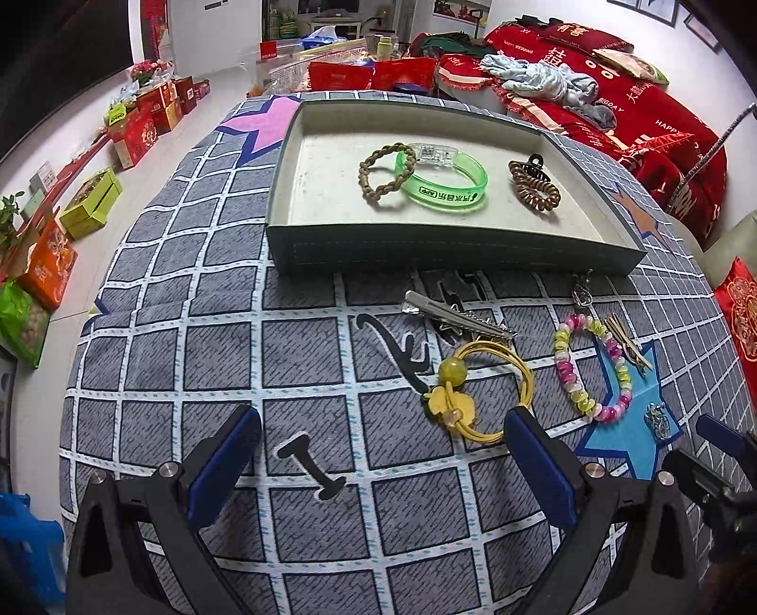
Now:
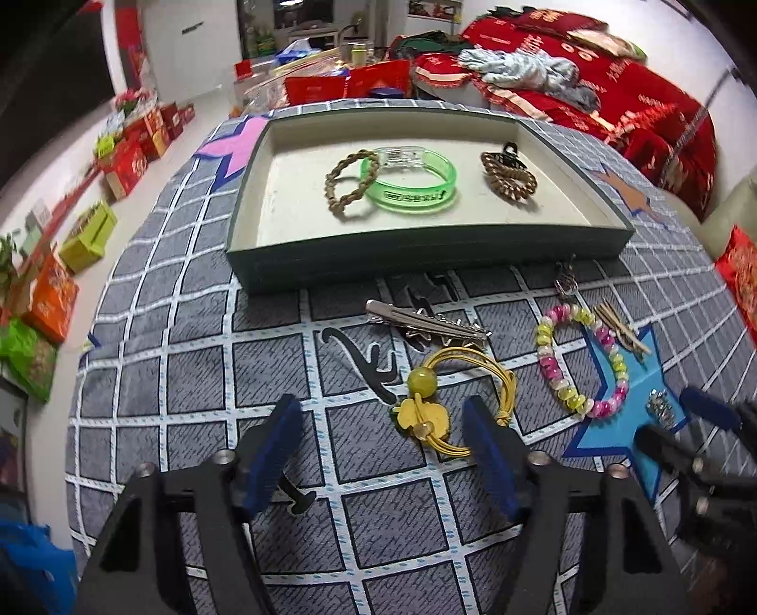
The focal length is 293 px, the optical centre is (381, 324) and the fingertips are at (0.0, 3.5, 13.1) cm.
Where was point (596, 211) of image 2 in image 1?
[611, 230]
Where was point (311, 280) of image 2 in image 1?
[347, 265]
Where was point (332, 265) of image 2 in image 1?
[372, 252]
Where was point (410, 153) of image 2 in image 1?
[443, 152]
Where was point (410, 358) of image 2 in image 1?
[442, 350]
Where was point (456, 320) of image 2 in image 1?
[485, 319]
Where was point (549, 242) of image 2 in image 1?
[568, 254]
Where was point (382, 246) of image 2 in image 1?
[418, 240]
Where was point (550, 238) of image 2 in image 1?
[569, 250]
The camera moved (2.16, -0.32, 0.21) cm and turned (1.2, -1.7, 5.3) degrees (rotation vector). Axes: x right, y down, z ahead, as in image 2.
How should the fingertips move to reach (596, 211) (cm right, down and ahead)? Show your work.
Match in image 1: (611, 230)
Lens distortion: too large to triangulate
Depth: about 20.0 cm
Right of the camera: about 19.7 cm
Down from the camera: about -10.3 cm
From the fingertips = (right, down, depth) - fingertips = (19.7, -10.3, 20.0) - (0.0, 3.5, 13.1) = (19.7, -13.8, 6.9) cm
Between the fingers? no
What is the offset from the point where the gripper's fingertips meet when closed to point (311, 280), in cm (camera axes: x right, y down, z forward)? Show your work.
Match in image 1: (347, 265)
Lens distortion: small
Corrected for the turn = (347, 265) rotated by (-1.2, 1.7, -5.3) degrees = (351, 274)
Parallax in x = 351 - 311 = 40 px
Pixels from centre = 351 - 381 = -30 px
Depth = (focal length * move right - pixels from centre * move ahead) / parallax = (293 * 2.16 - (-30) * 0.21) / 40 = (632.88 - (-6.3)) / 40 = 639.18 / 40 = 16.0 cm
Right of the camera: about -4.0 cm
Down from the camera: about -2.5 cm
From the fingertips = (right, down, depth) - fingertips = (-4.0, -2.5, 16.0) - (0.0, 3.5, 13.1) = (-4.0, -6.0, 2.9) cm
Between the fingers? no
